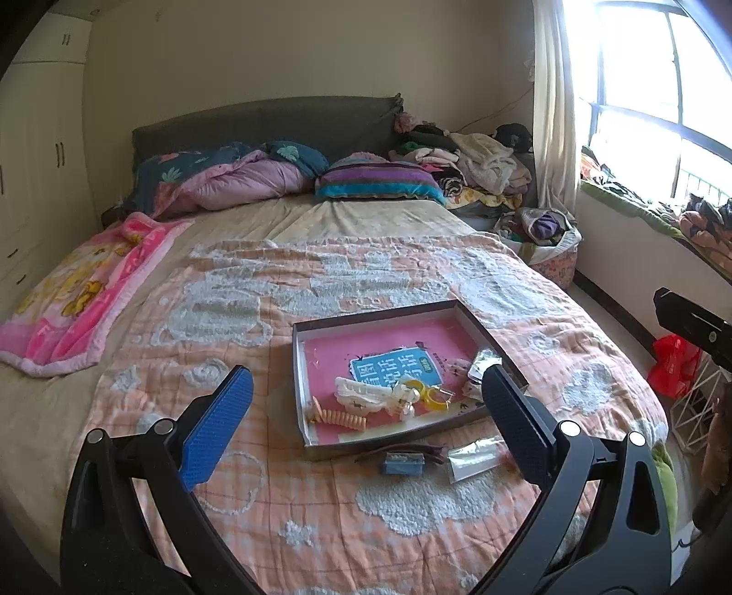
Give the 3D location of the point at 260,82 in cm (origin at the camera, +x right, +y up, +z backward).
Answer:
(-82.2, 163.6, -164.2)

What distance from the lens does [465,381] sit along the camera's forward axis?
359mm

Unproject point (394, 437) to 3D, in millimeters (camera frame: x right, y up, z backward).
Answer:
(33, -163, -283)

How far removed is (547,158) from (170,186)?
86.85 inches

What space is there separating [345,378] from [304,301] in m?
0.21

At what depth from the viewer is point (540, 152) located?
1474 millimetres

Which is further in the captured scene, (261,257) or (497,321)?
(261,257)

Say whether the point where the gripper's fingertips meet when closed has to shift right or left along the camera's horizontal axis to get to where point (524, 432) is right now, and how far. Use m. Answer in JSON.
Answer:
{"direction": "right", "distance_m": 0.052}

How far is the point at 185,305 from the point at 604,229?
2086mm

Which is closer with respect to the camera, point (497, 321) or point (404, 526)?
point (404, 526)

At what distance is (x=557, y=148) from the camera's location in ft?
4.52

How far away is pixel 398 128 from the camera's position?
72.60 inches

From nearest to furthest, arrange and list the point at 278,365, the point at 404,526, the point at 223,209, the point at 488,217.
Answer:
1. the point at 404,526
2. the point at 278,365
3. the point at 223,209
4. the point at 488,217

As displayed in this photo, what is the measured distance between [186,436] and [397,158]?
2036mm

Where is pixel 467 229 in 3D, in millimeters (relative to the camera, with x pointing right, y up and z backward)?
(373, 226, -966)

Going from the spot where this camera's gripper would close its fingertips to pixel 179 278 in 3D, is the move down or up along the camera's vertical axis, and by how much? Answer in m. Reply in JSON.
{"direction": "up", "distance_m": 0.068}

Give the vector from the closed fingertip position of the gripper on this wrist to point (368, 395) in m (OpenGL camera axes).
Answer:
(0.004, -0.096, -0.207)

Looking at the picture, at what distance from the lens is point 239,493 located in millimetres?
232

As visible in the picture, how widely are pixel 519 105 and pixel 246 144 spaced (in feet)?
6.64

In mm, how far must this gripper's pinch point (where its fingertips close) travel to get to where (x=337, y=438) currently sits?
234

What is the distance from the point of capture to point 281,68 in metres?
1.62

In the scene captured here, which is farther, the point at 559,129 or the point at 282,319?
the point at 559,129

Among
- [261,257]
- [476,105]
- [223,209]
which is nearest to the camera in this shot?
[261,257]

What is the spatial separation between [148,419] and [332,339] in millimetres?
334

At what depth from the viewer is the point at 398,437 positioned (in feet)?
0.93

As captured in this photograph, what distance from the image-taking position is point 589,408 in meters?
0.32

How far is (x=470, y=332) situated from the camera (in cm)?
47.3
